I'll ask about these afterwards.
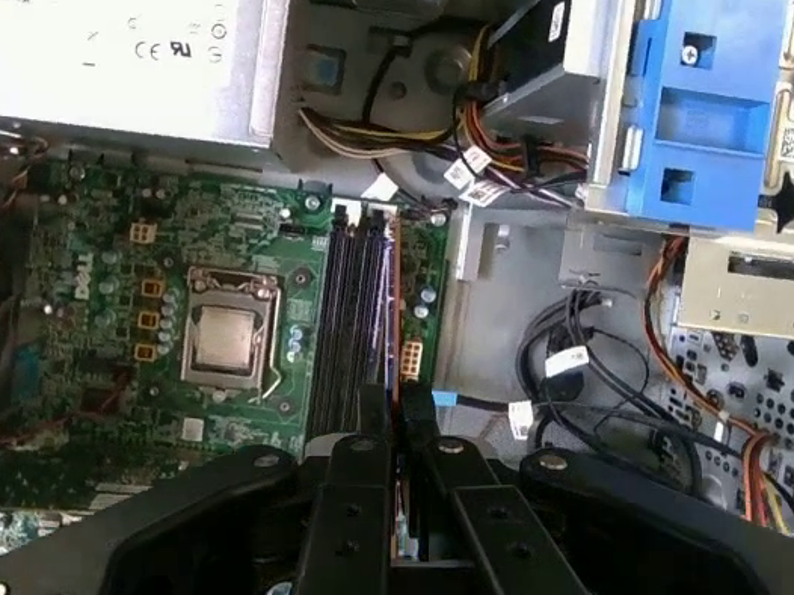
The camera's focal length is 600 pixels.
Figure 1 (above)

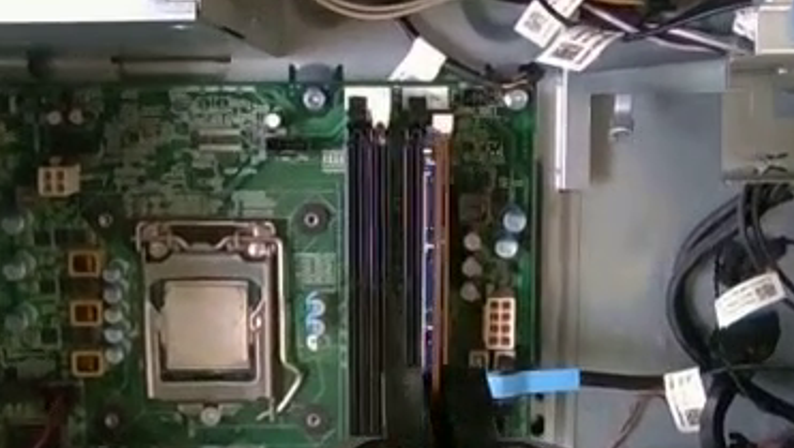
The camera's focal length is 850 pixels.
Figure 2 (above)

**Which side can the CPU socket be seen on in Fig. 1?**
Left.

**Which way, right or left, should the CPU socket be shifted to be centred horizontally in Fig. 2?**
Right.

